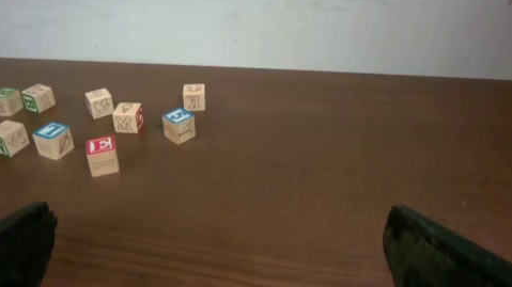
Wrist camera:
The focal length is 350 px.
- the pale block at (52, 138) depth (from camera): 0.396 m
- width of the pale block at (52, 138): 0.041 m
